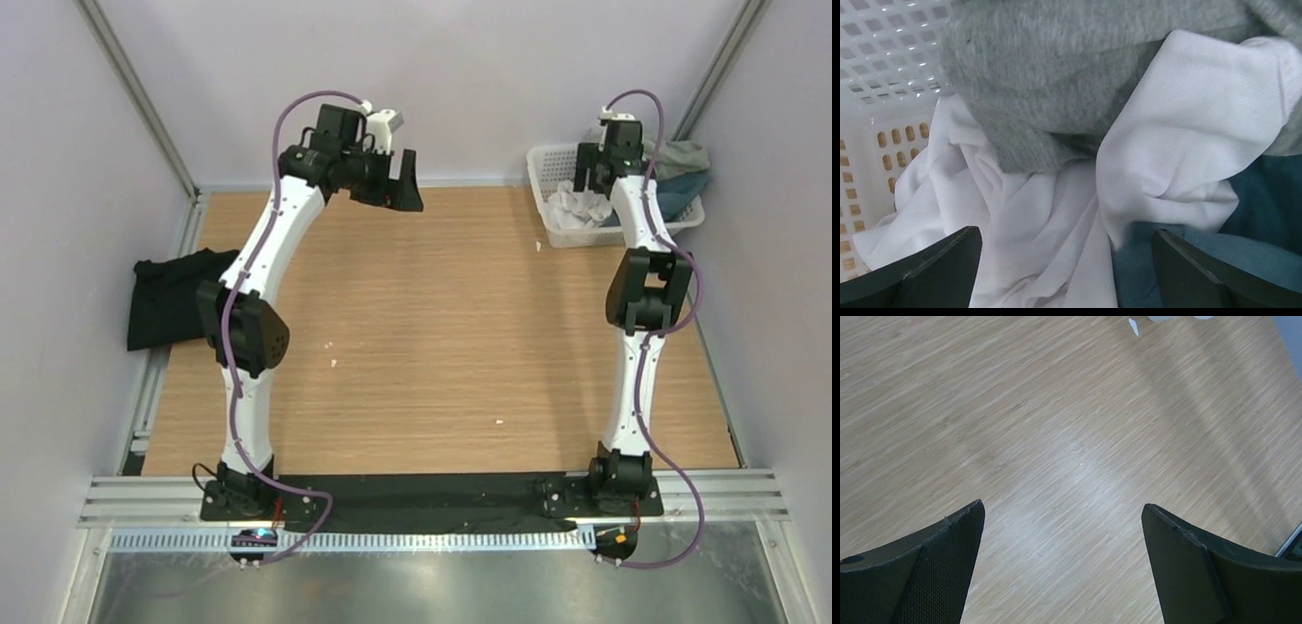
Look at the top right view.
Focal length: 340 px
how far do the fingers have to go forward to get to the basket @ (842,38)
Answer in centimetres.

Approximately 8 centimetres

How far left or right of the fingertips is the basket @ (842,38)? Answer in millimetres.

Left: 109 millimetres

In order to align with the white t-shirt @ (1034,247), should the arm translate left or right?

Left

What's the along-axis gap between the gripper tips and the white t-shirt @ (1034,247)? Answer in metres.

Approximately 0.01 metres

